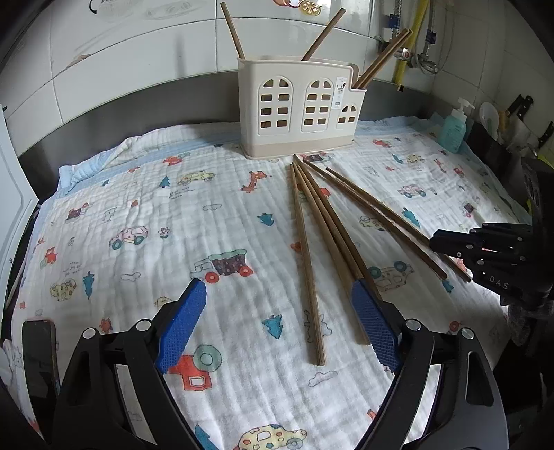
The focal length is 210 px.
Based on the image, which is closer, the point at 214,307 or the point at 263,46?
the point at 214,307

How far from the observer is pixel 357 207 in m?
0.234

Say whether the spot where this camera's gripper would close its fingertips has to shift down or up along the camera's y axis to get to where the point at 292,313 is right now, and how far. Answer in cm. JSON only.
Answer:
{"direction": "down", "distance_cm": 3.4}

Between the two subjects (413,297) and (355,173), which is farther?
(355,173)

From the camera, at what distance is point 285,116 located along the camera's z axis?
25.6cm

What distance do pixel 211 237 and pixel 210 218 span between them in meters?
0.025

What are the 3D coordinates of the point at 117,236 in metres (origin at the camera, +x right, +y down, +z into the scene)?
(-0.180, 0.015, 0.187)

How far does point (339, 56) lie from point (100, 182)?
20.41 inches

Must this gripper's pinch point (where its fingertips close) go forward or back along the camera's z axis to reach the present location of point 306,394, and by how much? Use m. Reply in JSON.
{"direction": "back", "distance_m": 0.020}

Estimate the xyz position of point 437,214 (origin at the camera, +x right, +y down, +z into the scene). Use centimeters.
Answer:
(21.9, -1.3, 23.8)

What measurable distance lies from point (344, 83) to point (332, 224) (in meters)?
0.200

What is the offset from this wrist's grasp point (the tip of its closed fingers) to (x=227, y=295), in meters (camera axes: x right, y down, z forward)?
(-0.041, 0.022, 0.029)

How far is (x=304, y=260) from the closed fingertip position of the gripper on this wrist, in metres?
0.055

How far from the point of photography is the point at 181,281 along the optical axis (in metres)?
0.163

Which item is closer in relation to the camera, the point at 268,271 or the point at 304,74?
the point at 268,271

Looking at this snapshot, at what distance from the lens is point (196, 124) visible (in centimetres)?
32.4

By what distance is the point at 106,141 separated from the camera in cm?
27.1

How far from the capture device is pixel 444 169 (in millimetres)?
331

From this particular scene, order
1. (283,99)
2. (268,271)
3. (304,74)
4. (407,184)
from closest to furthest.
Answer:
(268,271), (304,74), (283,99), (407,184)

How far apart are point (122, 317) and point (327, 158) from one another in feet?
1.045

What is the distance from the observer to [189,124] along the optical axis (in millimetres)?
320

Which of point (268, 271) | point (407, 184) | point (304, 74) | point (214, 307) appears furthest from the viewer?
point (407, 184)

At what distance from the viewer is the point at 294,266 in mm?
182

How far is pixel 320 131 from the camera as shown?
0.292 metres

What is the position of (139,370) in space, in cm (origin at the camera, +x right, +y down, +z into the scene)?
(-4.4, 4.6, 4.4)

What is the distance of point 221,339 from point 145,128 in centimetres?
35.6

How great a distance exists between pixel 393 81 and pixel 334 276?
55.3 cm
